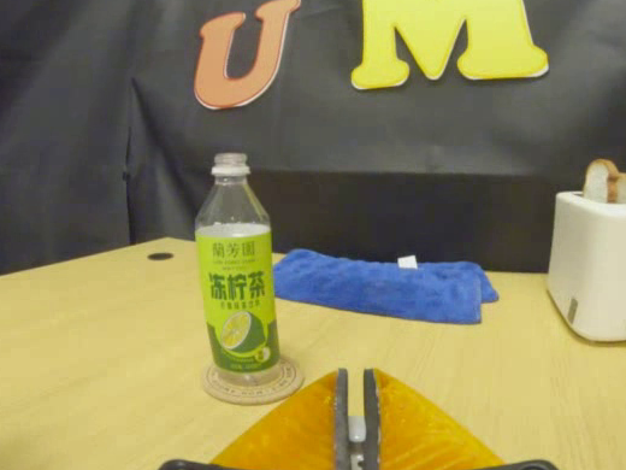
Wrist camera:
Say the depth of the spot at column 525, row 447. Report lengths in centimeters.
approximately 20.1 centimeters

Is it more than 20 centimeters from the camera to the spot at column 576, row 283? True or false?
true

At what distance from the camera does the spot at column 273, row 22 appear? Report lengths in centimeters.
approximately 84.5 centimeters

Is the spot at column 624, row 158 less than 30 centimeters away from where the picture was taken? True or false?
false

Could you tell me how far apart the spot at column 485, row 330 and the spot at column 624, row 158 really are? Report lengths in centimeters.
approximately 40.7 centimeters

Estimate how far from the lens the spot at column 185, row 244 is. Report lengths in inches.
approximately 39.7 inches

